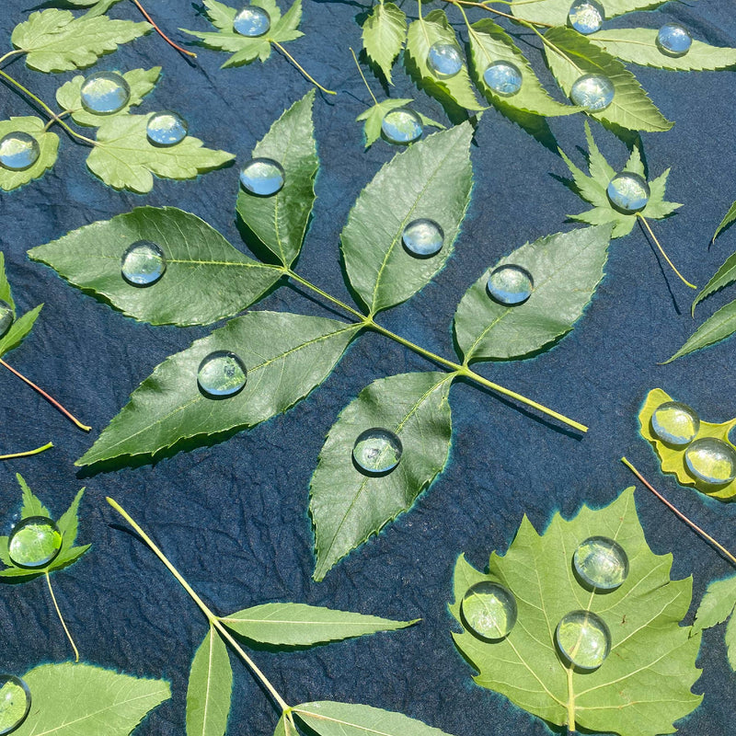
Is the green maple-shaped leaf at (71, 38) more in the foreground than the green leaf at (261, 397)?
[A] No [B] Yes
[A]
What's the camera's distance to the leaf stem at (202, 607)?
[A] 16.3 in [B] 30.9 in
[A]
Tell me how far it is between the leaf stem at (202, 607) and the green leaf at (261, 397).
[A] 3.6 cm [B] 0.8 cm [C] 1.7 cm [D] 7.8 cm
[D]
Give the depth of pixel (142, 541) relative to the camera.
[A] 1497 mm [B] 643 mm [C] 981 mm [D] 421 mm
[D]
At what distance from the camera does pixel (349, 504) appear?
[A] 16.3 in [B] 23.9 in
[A]
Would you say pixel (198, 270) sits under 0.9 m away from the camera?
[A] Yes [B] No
[A]
